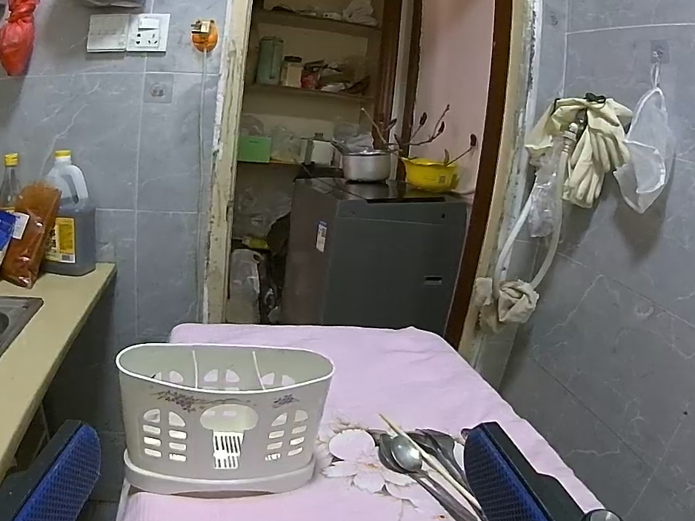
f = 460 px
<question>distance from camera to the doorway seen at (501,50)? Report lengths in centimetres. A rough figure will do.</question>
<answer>99 cm, roughly.</answer>
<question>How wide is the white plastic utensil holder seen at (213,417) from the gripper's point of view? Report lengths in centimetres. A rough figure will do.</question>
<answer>Approximately 17 cm.</answer>
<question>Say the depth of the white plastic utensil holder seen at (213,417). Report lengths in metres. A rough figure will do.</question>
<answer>0.36 m or so.</answer>
